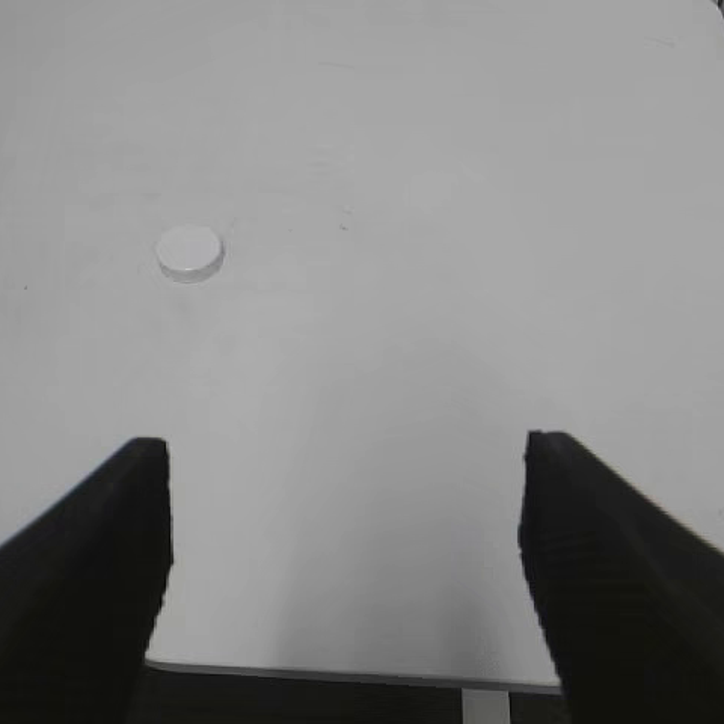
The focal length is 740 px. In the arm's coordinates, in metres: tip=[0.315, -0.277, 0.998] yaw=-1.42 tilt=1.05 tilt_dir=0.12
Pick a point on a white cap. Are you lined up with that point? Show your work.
White cap: at (189, 249)
Going straight down, the gripper lands at: (318, 718)
Offset right in the picture ≈ -0.080 m
Offset up in the picture ≈ 0.253 m
Picture right, in the arm's axes = (cos(yaw), sin(yaw)) = (cos(-1.42), sin(-1.42)) = (0.150, -0.989)
Picture up, in the arm's axes = (-sin(yaw), cos(yaw)) = (0.989, 0.150)
Move = offset right × picture right + offset up × picture up = -0.080 × (0.150, -0.989) + 0.253 × (0.989, 0.150) = (0.238, 0.117) m
Goal = tip + move = (0.315, -0.277) + (0.238, 0.117) = (0.553, -0.160) m
Distance to move = √(0.238² + 0.117²) = 0.265 m
Lined up (within 0.02 m)? 0.265 ≥ 0.02, so no
